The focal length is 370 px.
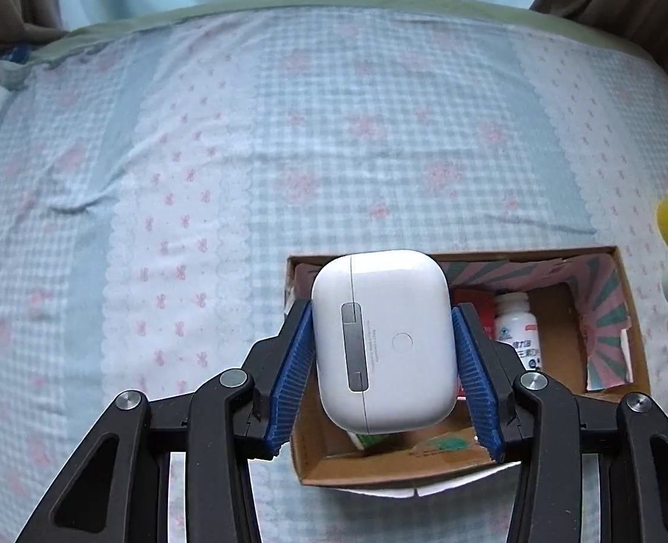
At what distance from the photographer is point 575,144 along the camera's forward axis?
0.424 m

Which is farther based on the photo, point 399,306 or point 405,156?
point 405,156

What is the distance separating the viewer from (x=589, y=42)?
1.632 feet

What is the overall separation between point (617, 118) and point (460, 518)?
0.638 m

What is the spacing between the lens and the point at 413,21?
0.491 metres

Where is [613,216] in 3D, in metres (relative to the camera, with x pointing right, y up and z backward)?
(0.379, 0.064, -0.390)

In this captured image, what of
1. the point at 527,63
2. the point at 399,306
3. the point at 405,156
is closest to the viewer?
the point at 399,306

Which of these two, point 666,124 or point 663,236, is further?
point 666,124

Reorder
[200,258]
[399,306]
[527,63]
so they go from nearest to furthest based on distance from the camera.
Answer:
[399,306] → [200,258] → [527,63]

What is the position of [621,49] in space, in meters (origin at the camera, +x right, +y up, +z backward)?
(0.626, 0.474, -0.504)

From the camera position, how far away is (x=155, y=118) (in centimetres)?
43.1

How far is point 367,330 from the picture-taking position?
10.2cm

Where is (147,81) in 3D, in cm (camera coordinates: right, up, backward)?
(-29.7, 27.0, -45.2)

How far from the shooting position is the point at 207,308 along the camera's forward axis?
0.358m

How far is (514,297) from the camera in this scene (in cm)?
32.5

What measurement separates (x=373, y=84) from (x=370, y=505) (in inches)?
19.74

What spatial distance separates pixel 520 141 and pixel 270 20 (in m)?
0.437

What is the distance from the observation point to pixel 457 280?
319 mm

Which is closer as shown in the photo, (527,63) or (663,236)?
(663,236)

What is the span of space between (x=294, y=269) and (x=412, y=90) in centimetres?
32.6

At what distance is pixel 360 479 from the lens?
225 mm

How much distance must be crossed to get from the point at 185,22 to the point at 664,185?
0.867 m

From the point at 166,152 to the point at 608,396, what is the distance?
575 mm
